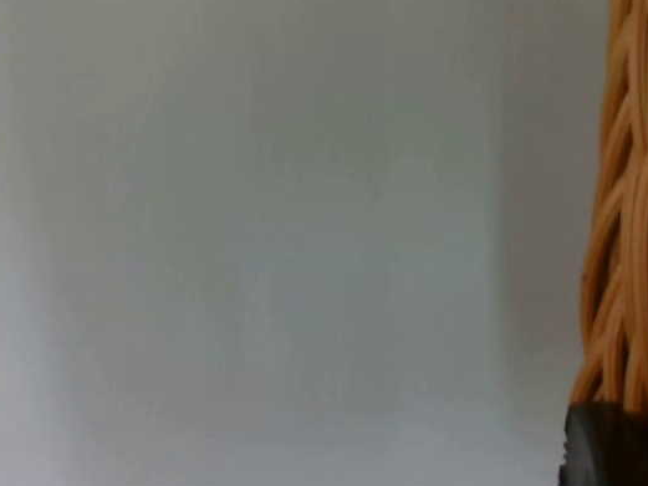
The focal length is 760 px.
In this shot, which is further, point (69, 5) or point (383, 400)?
point (383, 400)

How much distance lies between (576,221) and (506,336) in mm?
47

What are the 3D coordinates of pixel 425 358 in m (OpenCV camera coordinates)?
(0.035, 0.039, 0.257)

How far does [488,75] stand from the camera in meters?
0.240

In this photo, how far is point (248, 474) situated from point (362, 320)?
6.1 cm

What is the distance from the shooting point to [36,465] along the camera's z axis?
223 millimetres

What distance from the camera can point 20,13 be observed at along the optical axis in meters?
0.197

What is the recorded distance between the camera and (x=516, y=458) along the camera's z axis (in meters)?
0.278

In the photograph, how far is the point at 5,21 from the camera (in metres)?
0.196

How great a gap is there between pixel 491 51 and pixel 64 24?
0.411ft

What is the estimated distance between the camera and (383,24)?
0.744 ft

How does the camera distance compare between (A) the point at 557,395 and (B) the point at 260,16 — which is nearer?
(B) the point at 260,16

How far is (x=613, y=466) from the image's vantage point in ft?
0.392

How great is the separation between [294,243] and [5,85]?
0.292 ft

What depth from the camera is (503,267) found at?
259mm

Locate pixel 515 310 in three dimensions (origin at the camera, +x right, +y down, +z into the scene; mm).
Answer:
(67, 23, 264)

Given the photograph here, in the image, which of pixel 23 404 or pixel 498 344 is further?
pixel 498 344

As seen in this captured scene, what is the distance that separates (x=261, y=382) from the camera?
0.787 ft

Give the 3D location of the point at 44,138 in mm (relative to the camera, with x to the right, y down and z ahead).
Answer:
(-74, -28, 205)

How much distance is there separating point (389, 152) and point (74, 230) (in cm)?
9.5

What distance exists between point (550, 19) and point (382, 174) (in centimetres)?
7.3
